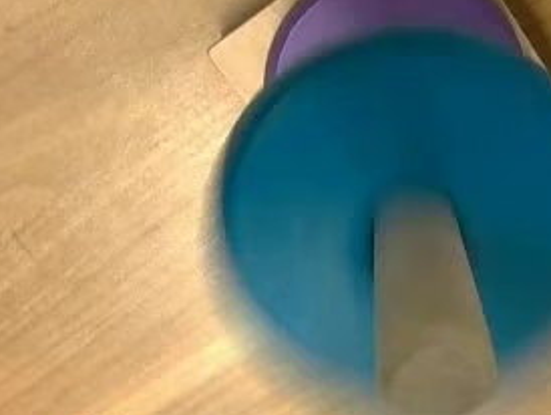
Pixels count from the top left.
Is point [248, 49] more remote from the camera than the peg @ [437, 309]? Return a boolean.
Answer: True
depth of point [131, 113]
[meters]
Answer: 0.276 meters.
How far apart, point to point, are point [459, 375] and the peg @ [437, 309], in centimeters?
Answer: 1.0 centimeters.
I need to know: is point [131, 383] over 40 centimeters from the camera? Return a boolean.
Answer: False
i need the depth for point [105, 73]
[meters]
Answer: 0.272 meters.
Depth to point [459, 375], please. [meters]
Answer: 0.091 meters.
